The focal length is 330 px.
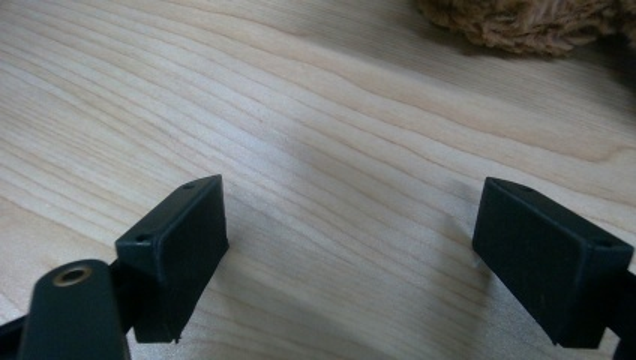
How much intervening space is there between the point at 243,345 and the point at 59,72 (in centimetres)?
13.9

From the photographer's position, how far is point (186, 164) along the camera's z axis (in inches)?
4.65

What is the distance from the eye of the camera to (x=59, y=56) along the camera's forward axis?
5.71 inches

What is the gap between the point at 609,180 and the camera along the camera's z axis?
11.3 centimetres

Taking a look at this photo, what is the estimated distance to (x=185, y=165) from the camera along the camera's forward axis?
118 millimetres

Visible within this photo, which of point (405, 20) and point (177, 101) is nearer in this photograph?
point (177, 101)

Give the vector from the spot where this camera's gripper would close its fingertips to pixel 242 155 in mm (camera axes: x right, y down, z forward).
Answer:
(-36, -15, 7)

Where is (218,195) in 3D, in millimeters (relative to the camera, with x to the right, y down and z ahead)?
(-26, 4, 86)

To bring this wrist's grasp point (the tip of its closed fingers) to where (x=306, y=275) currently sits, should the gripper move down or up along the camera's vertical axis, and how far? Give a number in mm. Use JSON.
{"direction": "down", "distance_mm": 23}

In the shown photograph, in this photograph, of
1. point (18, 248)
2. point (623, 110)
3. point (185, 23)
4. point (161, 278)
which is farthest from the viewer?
point (185, 23)

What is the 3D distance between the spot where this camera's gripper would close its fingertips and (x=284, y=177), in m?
0.022

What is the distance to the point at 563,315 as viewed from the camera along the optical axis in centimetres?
6.2

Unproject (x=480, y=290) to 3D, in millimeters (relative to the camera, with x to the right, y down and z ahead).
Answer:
(49, 33, 97)

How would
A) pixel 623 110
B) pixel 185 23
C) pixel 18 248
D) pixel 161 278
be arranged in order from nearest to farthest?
pixel 161 278 → pixel 18 248 → pixel 623 110 → pixel 185 23

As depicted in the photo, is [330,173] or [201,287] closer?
[201,287]

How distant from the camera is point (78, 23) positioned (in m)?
0.156

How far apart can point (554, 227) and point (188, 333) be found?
95mm

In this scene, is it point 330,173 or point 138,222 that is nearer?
point 138,222

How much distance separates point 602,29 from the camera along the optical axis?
0.401 feet

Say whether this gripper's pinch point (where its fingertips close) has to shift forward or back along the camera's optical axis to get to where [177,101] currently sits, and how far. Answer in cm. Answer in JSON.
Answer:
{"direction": "forward", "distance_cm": 1.9}

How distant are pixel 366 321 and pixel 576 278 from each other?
53 mm

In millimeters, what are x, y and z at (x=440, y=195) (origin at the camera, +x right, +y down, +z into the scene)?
(42, 6, 111)

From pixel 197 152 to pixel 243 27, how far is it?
2.74 inches

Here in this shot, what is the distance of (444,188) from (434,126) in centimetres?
2.6

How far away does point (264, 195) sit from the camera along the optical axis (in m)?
0.112

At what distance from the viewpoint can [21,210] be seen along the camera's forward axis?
110 mm

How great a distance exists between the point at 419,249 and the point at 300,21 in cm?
11.7
